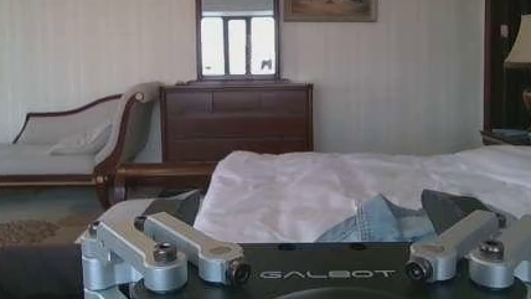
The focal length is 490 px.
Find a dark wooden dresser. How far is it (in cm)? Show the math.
Pixel: (211, 119)
Edge pixels: (162, 122), (312, 120)
Span in the image = √((312 − 162)² + (122 − 120)²) = 150 px
Physical span ≈ 114.4 cm
Depth = focal length × physical span ÷ span in the image = 490 × 114.4 ÷ 150 = 373.7 cm
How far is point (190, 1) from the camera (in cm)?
413.8
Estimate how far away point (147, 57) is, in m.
4.14
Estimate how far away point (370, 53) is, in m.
4.25
